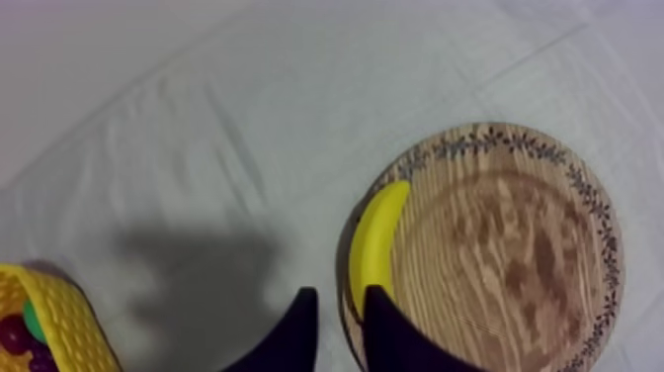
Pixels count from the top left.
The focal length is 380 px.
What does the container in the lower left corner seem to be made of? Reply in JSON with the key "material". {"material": "plastic"}
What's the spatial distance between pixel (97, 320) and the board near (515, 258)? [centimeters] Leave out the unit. 47.1
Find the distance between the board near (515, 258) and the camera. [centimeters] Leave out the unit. 35.2
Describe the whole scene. A pale, creased covering fills most of the view, with a round brown wood-patterned plate or board on the right that has a dark leafy border and a yellow banana on its left side. A yellow basket holding dark red and green items is partly visible in the lower left. Dark gripper fingers reach in from the bottom edge, and a soft shadow falls on the covering.
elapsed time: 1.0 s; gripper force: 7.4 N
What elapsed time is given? 1.0 s
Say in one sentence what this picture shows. A yellow banana-shaped object lies on the left edge of a round wood-patterned plate or board on a pale surface, with part of a yellow basket in the lower left corner.
